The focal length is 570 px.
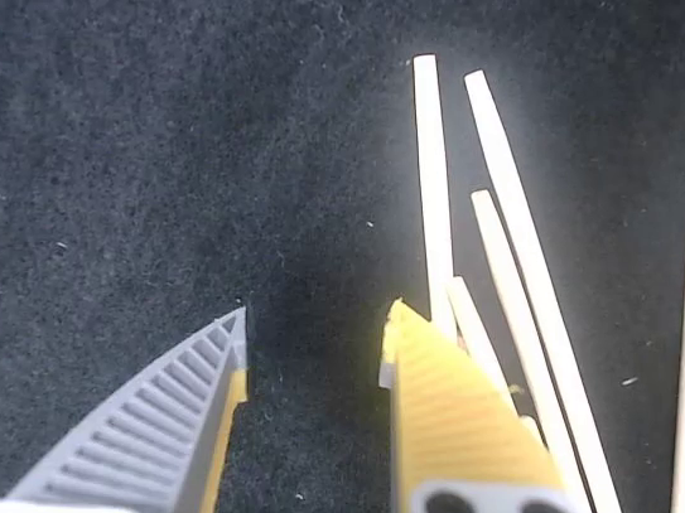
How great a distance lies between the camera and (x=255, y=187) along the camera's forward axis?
128 millimetres

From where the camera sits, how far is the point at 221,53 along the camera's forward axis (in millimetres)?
123

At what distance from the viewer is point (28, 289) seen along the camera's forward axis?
0.128 metres

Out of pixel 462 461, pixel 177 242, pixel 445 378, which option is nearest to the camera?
pixel 462 461

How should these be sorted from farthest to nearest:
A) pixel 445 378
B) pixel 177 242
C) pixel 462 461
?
pixel 177 242
pixel 445 378
pixel 462 461

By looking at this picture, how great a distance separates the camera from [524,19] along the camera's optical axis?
127mm

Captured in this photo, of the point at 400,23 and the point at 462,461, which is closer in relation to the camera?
the point at 462,461

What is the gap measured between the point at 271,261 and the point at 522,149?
62 millimetres

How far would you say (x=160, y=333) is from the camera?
0.435 feet

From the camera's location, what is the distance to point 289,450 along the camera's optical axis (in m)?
0.139

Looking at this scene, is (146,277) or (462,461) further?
(146,277)

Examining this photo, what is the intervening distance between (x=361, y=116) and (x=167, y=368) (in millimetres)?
67

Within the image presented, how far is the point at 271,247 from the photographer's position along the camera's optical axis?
0.429 feet

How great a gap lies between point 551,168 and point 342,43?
0.180 ft

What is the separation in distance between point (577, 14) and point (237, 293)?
0.097 meters

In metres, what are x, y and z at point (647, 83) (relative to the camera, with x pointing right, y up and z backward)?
(0.068, 0.038, -0.131)

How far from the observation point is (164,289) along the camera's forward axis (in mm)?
131

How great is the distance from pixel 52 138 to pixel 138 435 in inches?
2.87

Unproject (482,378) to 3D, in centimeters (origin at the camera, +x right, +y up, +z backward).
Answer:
(2.6, -2.2, -10.8)

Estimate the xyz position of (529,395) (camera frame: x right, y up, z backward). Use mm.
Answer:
(45, -33, -142)

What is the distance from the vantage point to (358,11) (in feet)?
0.407

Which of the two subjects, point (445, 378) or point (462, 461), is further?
point (445, 378)

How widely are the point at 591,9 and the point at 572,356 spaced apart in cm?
7.8
